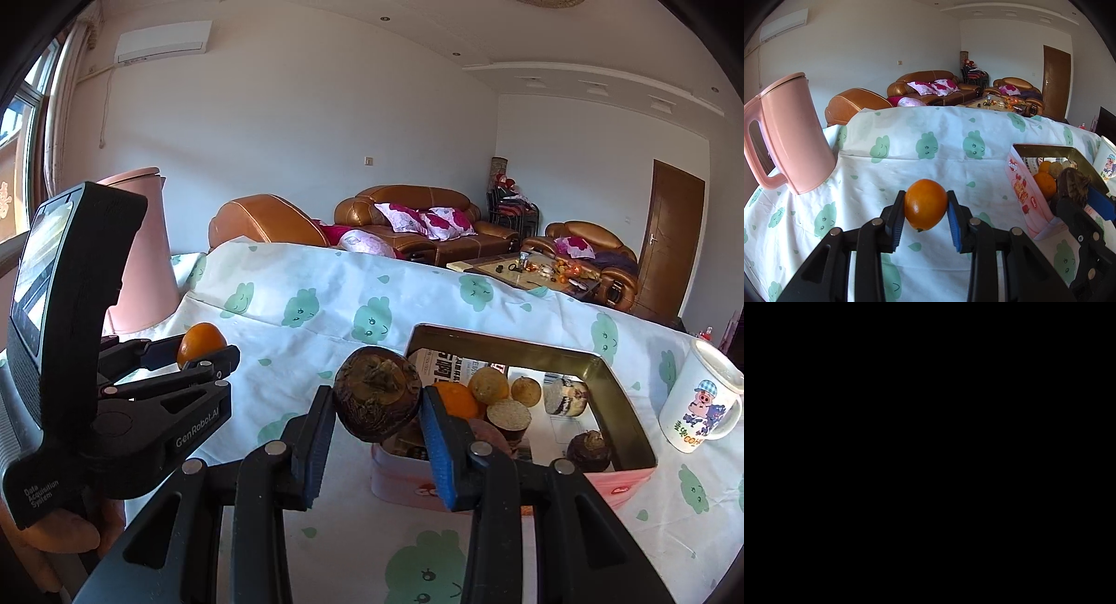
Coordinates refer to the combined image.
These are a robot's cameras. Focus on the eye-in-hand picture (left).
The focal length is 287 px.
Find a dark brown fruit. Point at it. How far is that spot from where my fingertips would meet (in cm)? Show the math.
Where the fingertips would meet: pixel (377, 398), depth ≈ 12.9 cm
Dark brown fruit: pixel (378, 398), depth ≈ 11.0 cm
Forward = object depth - fingertip depth = 11.0 - 12.9 = -1.9 cm
Right of the fingertips ≈ 0.0 cm
Down from the fingertips ≈ -0.5 cm
Straight-line distance = sqrt(forward^2 + right^2 + down^2) = sqrt((-1.9)^2 + 0.0^2 + (-0.5)^2) = 2.0 cm
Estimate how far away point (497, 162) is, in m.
3.857
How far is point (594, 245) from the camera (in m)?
2.771
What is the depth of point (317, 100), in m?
2.018
